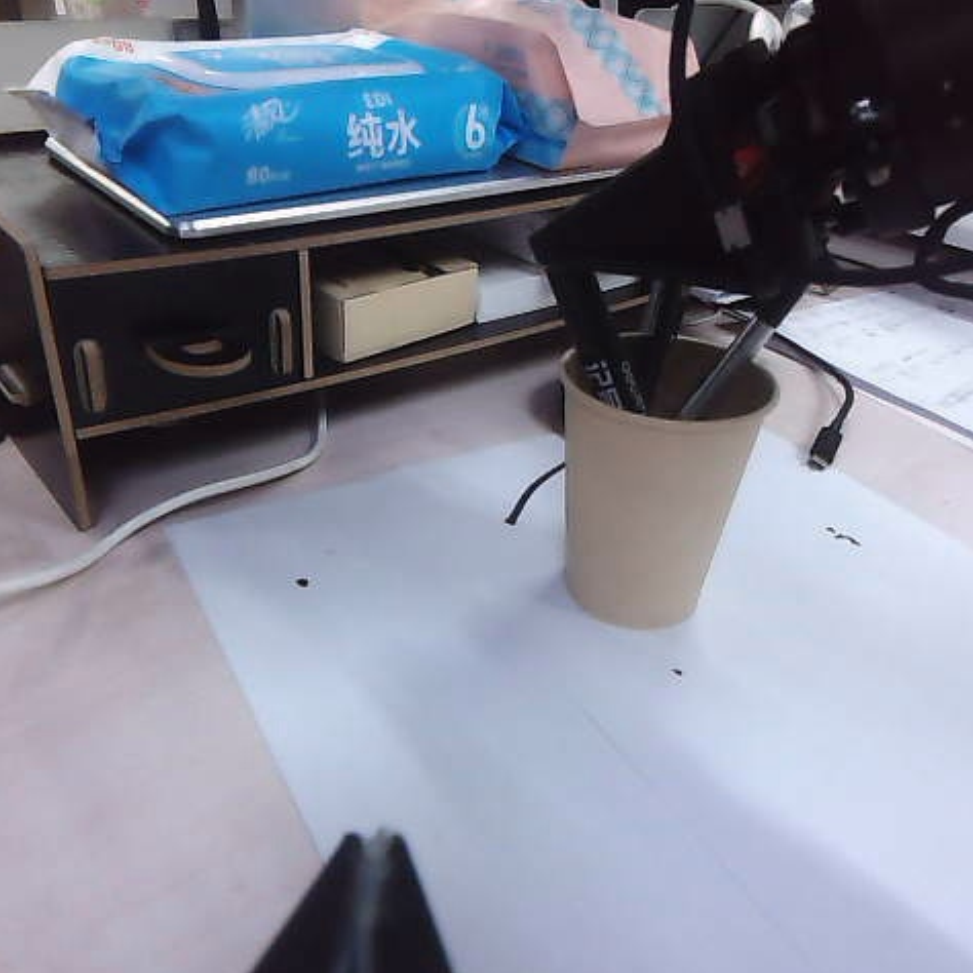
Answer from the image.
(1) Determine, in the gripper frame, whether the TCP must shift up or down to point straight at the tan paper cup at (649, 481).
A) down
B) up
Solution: A
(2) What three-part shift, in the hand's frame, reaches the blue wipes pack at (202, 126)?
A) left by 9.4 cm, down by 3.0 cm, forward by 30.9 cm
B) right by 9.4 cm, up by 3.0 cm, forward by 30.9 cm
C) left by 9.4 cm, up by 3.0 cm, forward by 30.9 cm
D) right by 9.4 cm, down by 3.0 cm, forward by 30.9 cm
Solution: C
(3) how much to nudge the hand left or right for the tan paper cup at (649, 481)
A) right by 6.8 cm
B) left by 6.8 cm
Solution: A
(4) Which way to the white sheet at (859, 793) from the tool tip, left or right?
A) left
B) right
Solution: B
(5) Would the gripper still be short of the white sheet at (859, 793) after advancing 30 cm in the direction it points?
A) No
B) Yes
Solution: A
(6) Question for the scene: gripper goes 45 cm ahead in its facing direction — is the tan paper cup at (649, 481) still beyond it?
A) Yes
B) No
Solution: B
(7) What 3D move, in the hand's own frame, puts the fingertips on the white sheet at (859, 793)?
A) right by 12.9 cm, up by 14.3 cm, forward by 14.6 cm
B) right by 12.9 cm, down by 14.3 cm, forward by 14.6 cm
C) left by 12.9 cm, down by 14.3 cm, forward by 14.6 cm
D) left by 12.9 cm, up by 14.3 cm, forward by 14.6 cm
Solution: B
